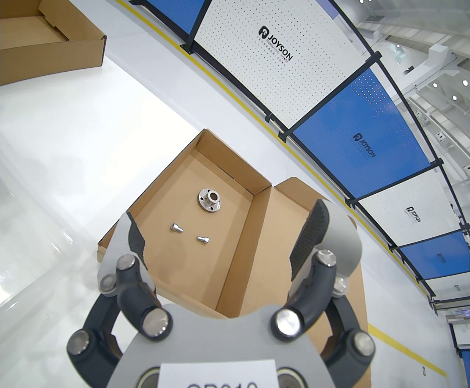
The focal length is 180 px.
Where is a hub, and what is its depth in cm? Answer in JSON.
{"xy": [209, 199], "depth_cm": 35.2}
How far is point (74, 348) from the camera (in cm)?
5.6
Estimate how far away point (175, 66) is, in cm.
137.6
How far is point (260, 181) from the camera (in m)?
0.432
